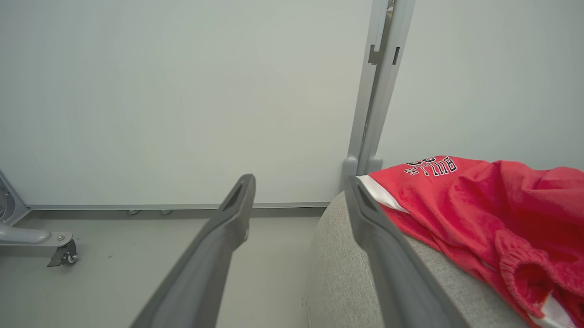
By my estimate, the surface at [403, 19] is 43 cm from the camera.
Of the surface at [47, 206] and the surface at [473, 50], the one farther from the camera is the surface at [47, 206].
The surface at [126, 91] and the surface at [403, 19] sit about 60 cm from each other.
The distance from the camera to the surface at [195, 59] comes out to 46 cm.
